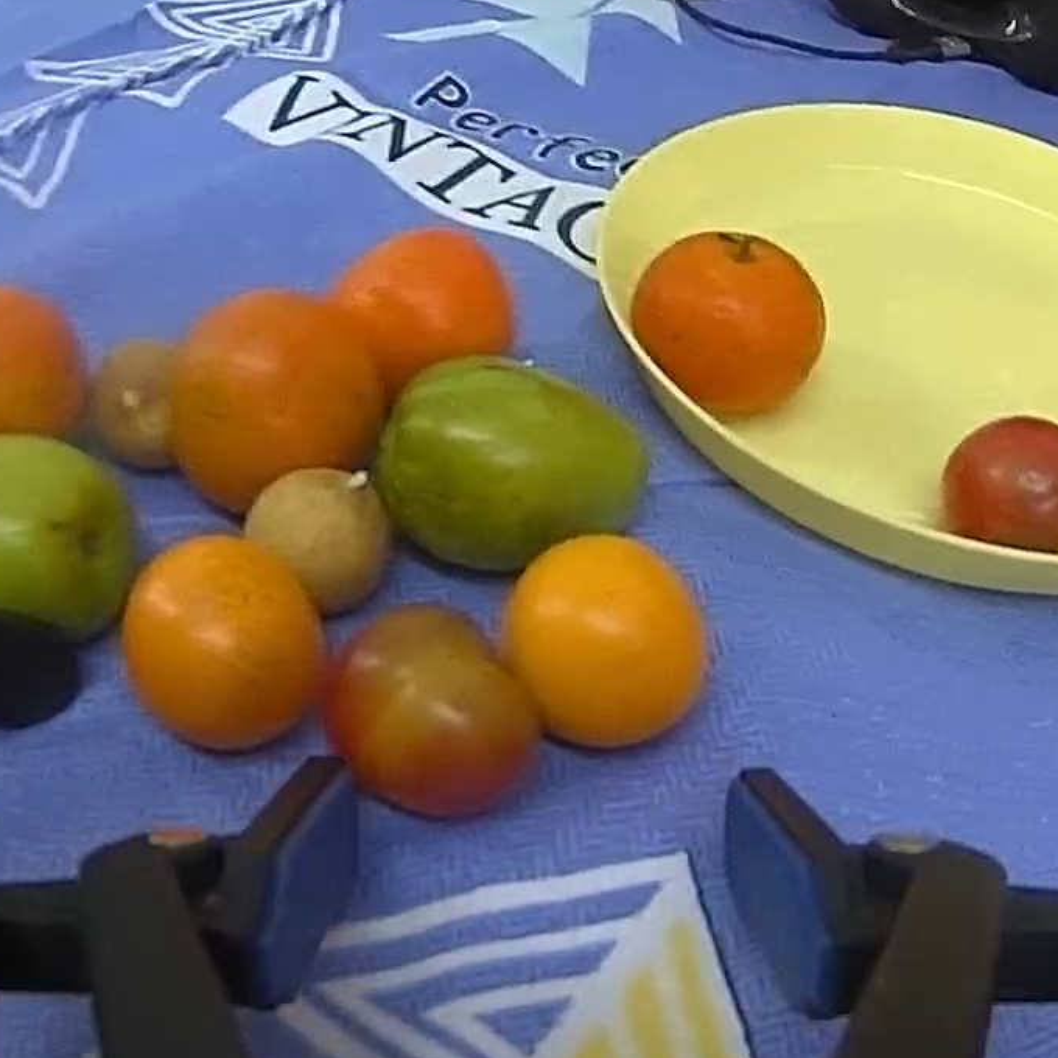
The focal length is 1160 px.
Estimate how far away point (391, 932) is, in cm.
15.0
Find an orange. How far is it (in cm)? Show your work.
Position in the image: (599, 629)
Opposite edges: (551, 549), (662, 733)
Span in the image = sqrt((662 - 551)**2 + (733 - 549)**2) = 215 px
Real span ~ 3.3 cm
Depth = focal length * real span / span in the image = 1160 * 3.3 / 215 = 17.8 cm
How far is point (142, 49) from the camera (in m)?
0.388
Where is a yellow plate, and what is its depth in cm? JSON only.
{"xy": [988, 271], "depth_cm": 29.8}
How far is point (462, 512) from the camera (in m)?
0.198
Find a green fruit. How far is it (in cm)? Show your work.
Position in the image: (504, 461)
Opposite edges: (385, 430), (634, 513)
Span in the image = sqrt((634 - 385)**2 + (513 - 430)**2) = 262 px
Real span ~ 4.7 cm
Depth = focal length * real span / span in the image = 1160 * 4.7 / 262 = 20.8 cm
